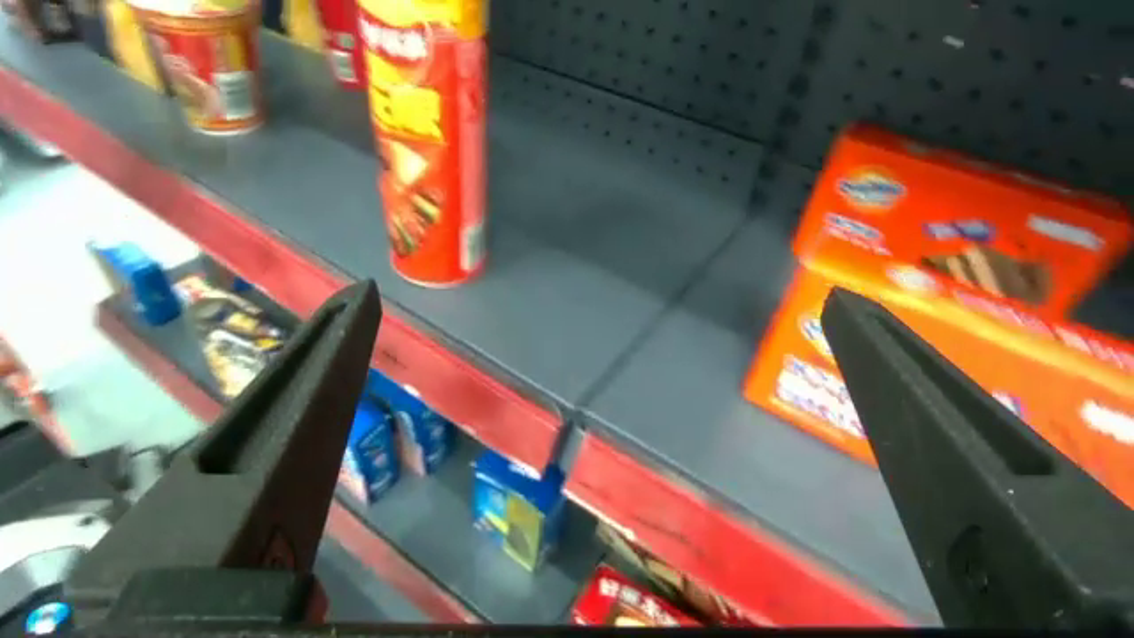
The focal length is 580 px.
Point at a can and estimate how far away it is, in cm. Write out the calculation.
Location: (422, 144)
Opposite edges: (376, 143), (486, 143)
Apparent size = 486 - 376 = 110 px
True size ~ 6.5 cm
Depth = focal length * true size / apparent size = 580 * 6.5 / 110 = 34.3 cm
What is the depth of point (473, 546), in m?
0.648
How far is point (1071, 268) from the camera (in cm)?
43.3
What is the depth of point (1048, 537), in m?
0.066
